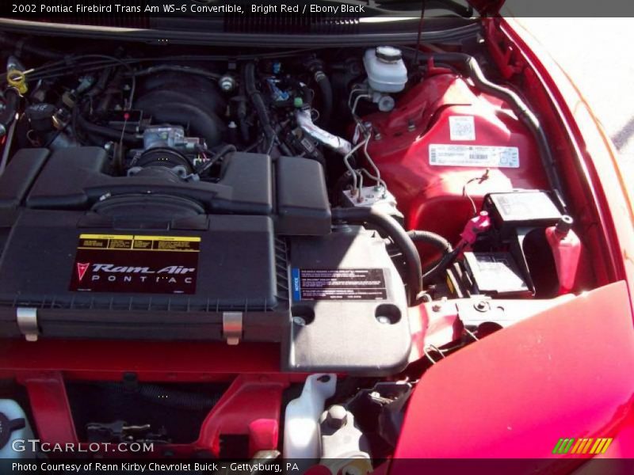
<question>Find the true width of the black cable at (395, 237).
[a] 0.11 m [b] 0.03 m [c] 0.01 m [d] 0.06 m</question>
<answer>[b] 0.03 m</answer>
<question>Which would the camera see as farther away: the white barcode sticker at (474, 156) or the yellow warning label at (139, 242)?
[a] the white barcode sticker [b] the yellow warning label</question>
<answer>[a] the white barcode sticker</answer>
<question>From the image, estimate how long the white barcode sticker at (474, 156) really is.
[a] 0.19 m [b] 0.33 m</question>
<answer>[a] 0.19 m</answer>
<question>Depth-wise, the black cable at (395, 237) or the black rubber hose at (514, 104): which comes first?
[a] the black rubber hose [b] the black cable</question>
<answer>[b] the black cable</answer>
